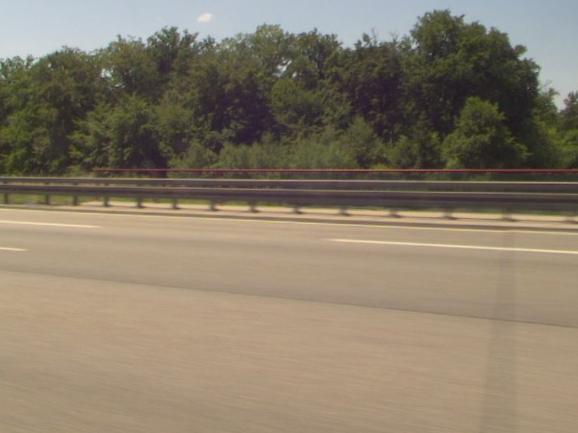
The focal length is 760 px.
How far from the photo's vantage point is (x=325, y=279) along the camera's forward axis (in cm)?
992

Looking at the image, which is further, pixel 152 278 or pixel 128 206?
pixel 128 206

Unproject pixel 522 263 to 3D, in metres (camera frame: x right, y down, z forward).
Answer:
(3.43, 0.66, 11.33)

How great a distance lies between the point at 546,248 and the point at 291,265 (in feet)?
15.6

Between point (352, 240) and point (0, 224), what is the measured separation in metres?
9.50

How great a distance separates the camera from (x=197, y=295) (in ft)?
28.7

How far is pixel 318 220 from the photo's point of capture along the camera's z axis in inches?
730

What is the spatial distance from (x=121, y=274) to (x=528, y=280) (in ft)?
17.5

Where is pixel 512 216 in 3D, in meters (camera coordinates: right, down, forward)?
(5.21, -0.01, 17.88)

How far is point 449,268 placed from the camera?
10.8 meters

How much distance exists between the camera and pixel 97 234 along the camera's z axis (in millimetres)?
16059

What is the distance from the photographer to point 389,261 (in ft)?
38.6

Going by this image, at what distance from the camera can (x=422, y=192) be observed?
1888 cm

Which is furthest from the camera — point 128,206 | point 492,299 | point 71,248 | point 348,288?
point 128,206

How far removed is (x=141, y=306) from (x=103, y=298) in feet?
2.26

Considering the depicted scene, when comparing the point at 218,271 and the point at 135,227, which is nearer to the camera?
the point at 218,271

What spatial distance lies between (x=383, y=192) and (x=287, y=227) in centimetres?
303

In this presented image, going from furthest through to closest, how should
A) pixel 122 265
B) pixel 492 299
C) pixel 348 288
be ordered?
pixel 122 265 > pixel 348 288 > pixel 492 299

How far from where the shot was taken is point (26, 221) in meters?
19.9

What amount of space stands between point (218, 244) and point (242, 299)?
19.1 feet

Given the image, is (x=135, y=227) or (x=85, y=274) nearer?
(x=85, y=274)

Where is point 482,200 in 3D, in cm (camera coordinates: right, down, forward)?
(426, -36, 1678)

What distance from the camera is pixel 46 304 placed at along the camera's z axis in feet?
27.2
